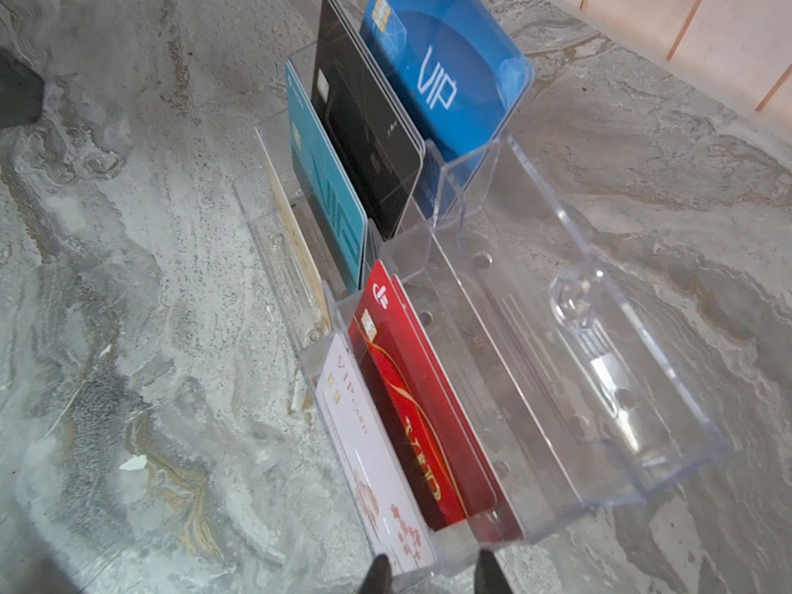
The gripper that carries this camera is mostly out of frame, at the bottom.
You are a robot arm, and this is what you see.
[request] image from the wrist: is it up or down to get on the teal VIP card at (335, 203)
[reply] Needs to go up.
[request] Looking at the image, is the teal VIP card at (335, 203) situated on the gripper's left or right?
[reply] I'm going with left.
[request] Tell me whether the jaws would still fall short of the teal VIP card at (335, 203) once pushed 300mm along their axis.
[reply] no
